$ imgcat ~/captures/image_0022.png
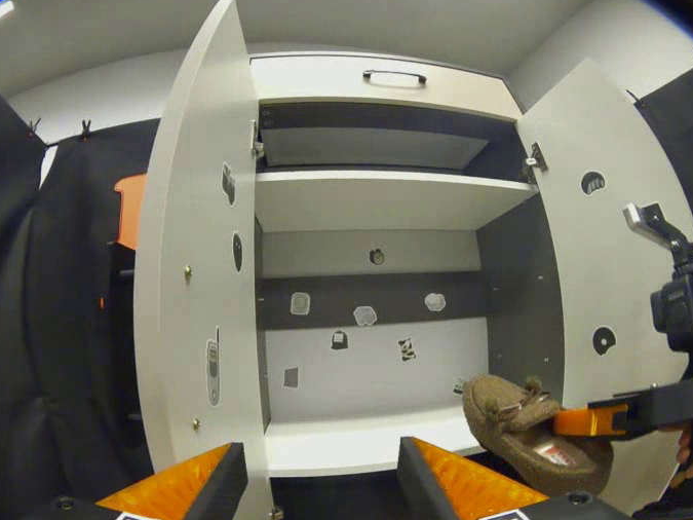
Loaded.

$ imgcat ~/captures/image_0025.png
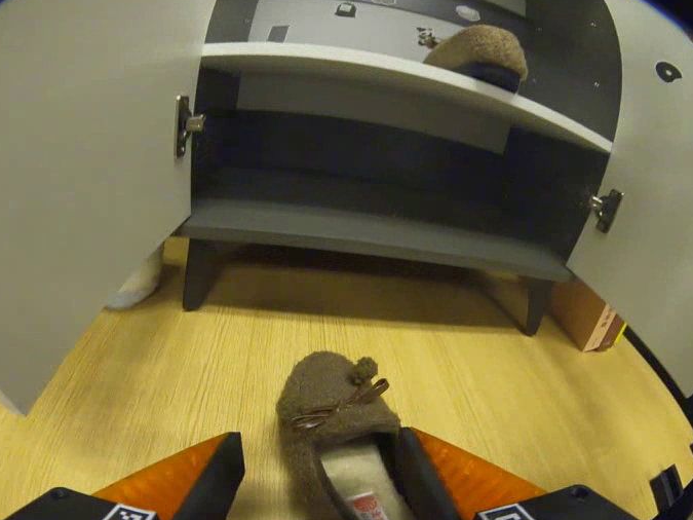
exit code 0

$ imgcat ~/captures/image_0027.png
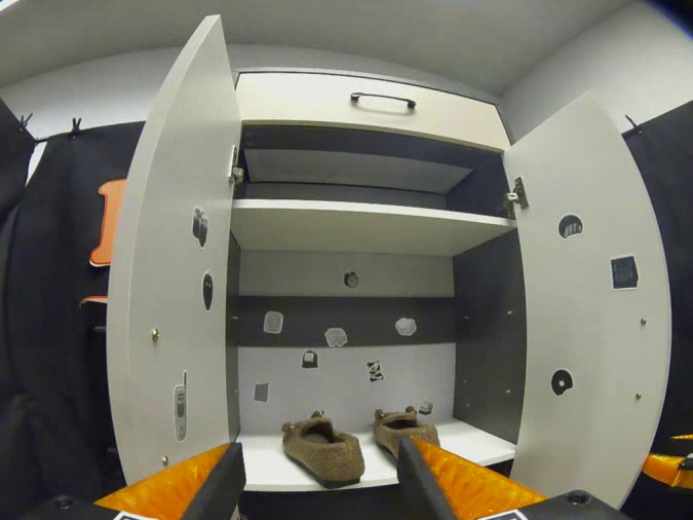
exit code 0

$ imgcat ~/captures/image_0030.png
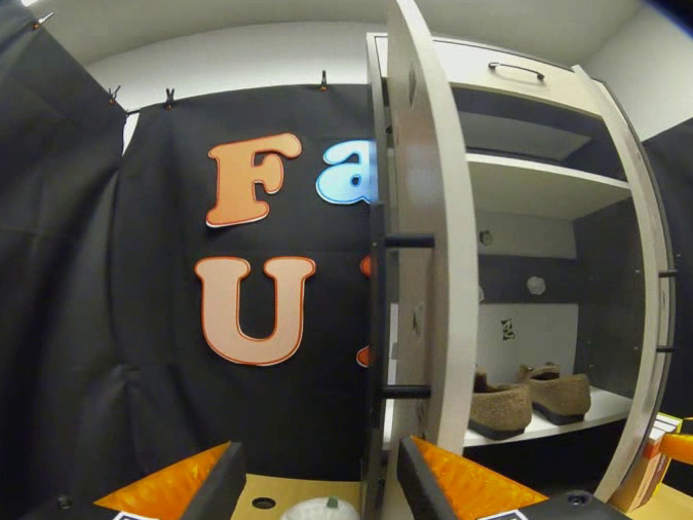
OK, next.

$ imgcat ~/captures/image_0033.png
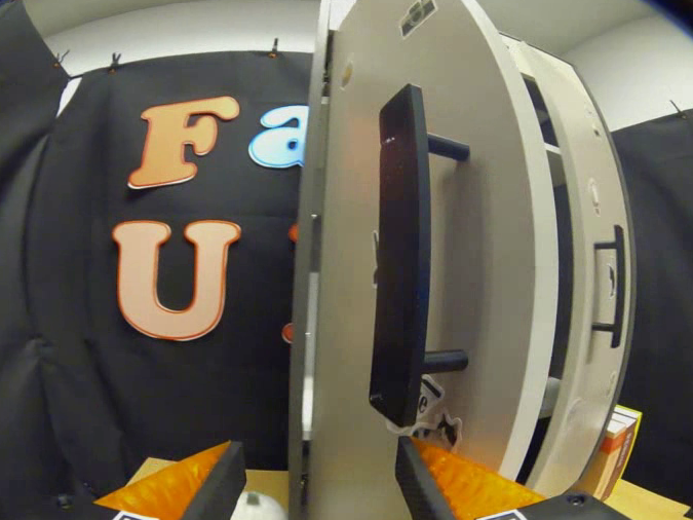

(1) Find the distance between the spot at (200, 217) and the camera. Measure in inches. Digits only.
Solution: 28.0
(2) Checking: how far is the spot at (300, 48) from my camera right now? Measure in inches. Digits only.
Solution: 33.8
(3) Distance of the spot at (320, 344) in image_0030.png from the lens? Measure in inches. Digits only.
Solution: 31.2
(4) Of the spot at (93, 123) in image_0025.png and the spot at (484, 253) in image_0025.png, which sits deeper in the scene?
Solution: spot at (484, 253) in image_0025.png
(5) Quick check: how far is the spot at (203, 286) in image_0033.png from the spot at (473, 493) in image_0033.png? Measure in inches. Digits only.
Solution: 28.5
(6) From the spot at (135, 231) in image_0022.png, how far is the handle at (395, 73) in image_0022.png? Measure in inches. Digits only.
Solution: 31.4
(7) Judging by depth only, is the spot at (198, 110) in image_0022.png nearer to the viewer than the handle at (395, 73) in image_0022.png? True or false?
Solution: true
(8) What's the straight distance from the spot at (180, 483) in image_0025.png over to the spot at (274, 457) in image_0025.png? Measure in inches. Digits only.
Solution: 6.3
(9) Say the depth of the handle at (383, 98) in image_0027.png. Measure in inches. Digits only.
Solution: 21.7
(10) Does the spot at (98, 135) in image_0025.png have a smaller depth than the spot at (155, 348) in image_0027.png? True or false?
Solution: true
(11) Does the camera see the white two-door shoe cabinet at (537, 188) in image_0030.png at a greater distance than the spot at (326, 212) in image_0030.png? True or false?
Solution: false
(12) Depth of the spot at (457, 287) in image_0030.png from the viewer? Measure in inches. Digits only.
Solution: 6.0
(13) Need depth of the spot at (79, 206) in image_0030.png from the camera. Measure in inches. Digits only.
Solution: 24.5
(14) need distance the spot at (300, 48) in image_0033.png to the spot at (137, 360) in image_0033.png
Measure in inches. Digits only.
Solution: 44.9
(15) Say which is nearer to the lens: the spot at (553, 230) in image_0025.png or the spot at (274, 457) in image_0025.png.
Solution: spot at (274, 457) in image_0025.png
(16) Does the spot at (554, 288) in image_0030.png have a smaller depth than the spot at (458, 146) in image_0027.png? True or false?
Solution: false
